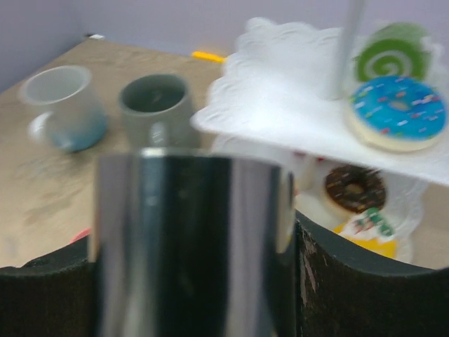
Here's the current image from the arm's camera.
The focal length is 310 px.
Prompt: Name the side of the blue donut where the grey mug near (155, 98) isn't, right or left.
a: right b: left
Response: a

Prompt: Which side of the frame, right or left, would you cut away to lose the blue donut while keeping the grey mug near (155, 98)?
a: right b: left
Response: a

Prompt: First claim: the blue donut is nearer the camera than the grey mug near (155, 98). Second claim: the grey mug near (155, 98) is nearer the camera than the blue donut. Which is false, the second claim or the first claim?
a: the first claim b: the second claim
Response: b

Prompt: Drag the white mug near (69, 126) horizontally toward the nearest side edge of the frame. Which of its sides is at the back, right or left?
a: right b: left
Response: a

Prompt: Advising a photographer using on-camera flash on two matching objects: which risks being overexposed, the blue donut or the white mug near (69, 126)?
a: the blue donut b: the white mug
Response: a

